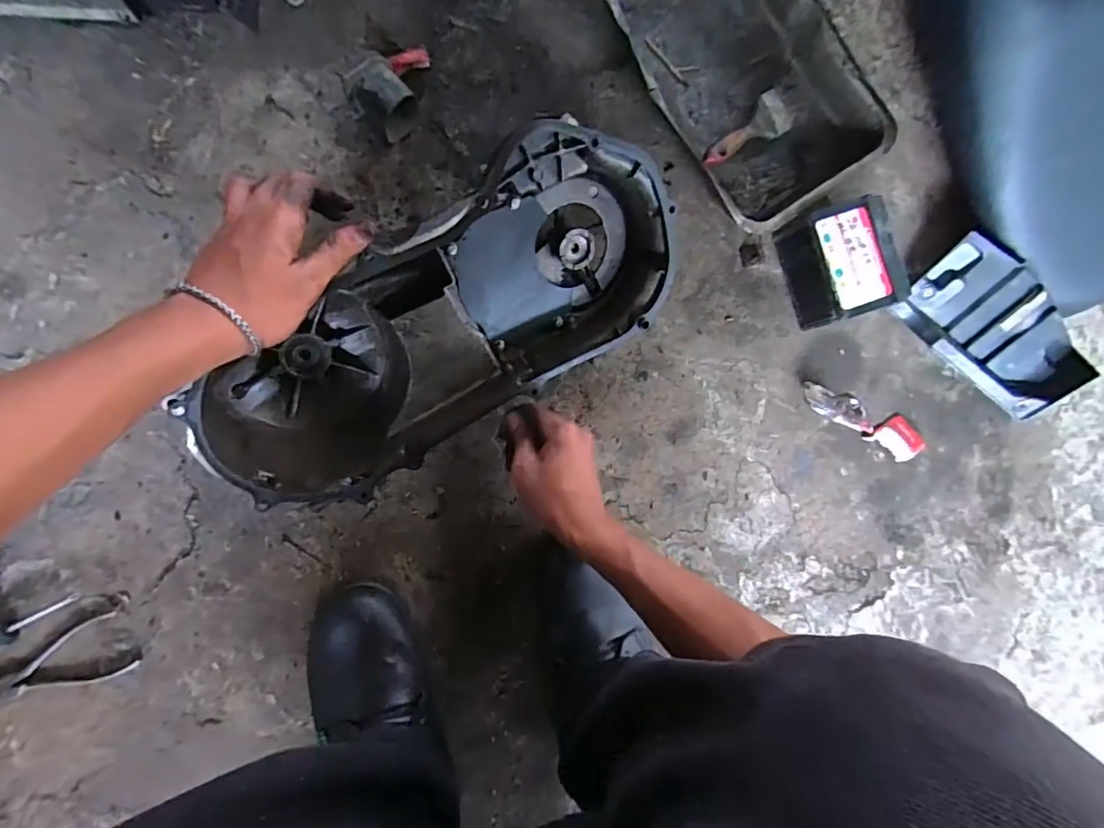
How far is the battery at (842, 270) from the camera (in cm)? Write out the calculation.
Edge pixels: (785, 282), (895, 246)
Physical size across the line of sight ≈ 12.0 cm
Size in pixels = sqrt((895 - 785)^2 + (282 - 246)^2) = 116 px
Focal length ≈ 530 px
Distance from the camera = focal length * physical size / size in pixels = 530 * 12.0 / 116 = 54.8 cm
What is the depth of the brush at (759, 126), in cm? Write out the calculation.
Edge pixels: (702, 163), (789, 109)
Physical size across the line of sight ≈ 10.1 cm
Size in pixels = sqrt((789 - 702)^2 + (163 - 109)^2) = 102 px
Distance from the camera = focal length * physical size / size in pixels = 530 * 10.1 / 102 = 52.5 cm
